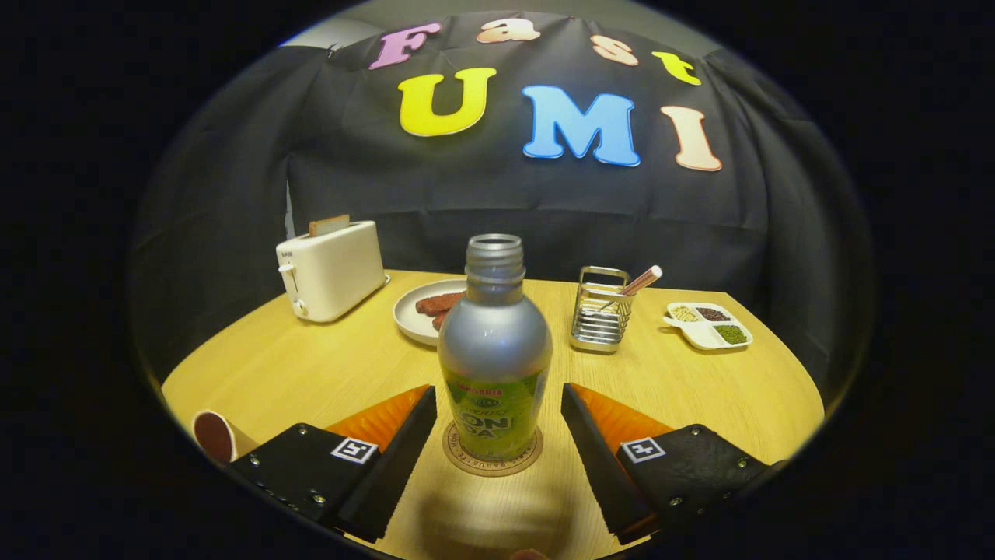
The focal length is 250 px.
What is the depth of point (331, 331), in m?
0.36
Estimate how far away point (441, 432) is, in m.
0.20
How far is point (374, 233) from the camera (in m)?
0.50
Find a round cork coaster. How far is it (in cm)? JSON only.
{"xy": [494, 468], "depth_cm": 15.5}
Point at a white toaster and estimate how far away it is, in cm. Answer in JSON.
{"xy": [332, 268], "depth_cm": 37.3}
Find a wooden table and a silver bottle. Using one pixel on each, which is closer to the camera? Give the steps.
Wooden table: at (311, 365), depth: about 27.5 cm
Silver bottle: at (495, 349), depth: about 10.6 cm
Compare the depths: 10.6 < 27.5
Closer: silver bottle
